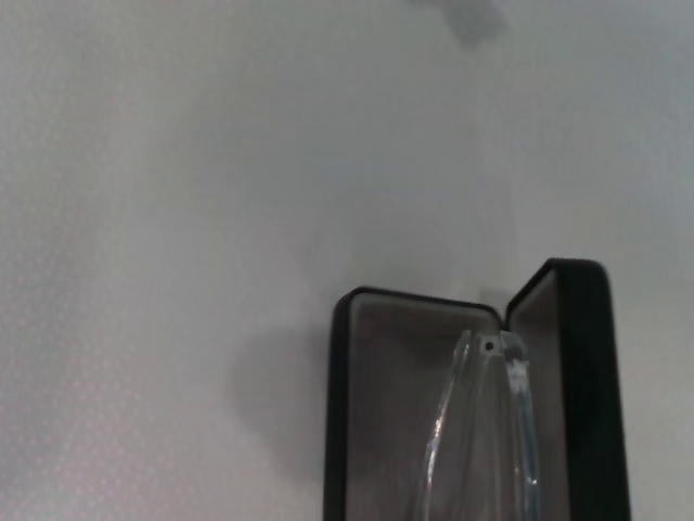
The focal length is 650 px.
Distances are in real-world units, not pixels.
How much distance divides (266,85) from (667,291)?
19.6 cm

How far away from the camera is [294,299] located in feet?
0.73

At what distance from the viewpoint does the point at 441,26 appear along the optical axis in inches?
11.21

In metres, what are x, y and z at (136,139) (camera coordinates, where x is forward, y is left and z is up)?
(0.216, 0.071, 0.040)

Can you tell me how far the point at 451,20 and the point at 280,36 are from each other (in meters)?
0.08

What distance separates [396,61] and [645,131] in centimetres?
13.4

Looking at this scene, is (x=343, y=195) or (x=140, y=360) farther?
(x=343, y=195)

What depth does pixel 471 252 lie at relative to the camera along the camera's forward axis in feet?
0.85

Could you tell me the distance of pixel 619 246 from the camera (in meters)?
0.29

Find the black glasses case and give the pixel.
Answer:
(368, 413)

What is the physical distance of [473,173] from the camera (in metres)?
0.27

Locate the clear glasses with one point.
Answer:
(484, 417)

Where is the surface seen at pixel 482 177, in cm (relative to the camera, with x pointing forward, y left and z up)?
(27.1, -5.3, 3.5)

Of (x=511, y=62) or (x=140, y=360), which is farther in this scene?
(x=511, y=62)

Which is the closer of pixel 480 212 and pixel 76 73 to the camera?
pixel 76 73

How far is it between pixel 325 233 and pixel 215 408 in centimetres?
7.2

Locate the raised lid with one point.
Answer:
(581, 379)

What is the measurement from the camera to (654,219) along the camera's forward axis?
30.5cm

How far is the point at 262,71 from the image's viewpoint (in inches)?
9.57

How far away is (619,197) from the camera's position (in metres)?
0.30
